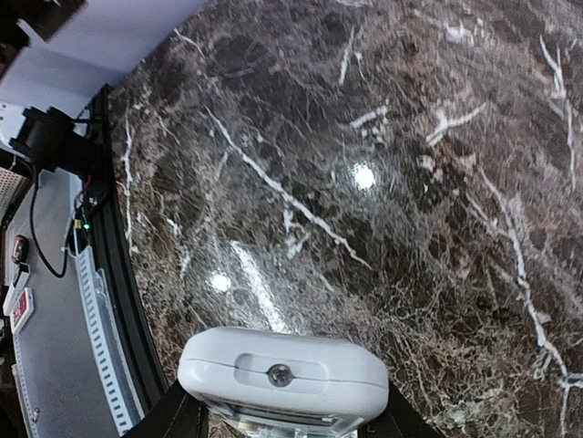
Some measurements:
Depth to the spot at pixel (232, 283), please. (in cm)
Roughly 28.7 cm.
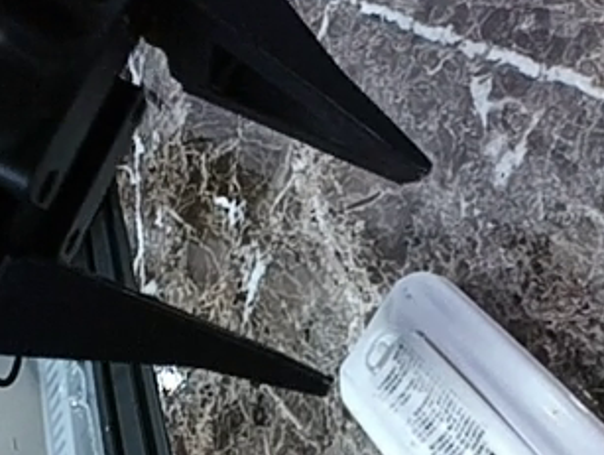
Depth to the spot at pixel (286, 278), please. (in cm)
Roughly 26.8 cm.
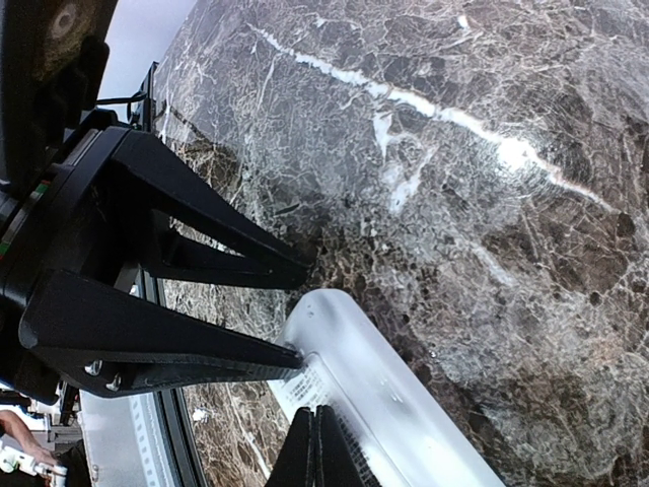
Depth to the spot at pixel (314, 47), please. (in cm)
Roughly 17.1 cm.
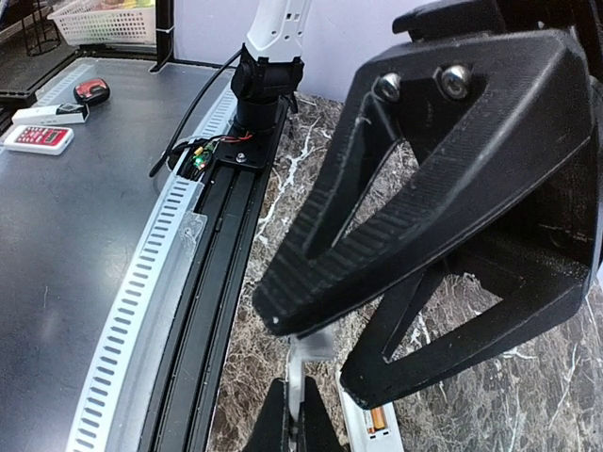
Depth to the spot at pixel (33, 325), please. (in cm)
Roughly 25.4 cm.
